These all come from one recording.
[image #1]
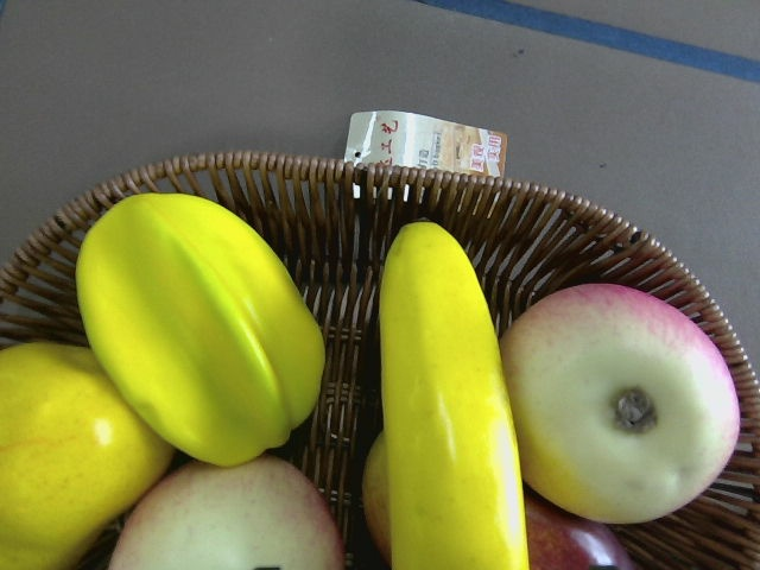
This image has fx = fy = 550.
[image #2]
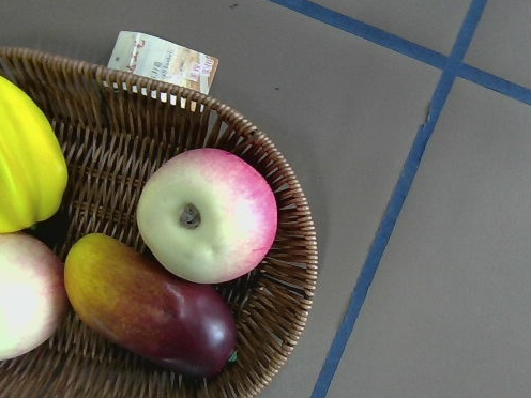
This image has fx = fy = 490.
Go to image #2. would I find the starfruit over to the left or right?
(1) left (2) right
(1)

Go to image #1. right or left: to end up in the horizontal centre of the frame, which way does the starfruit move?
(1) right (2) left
(1)

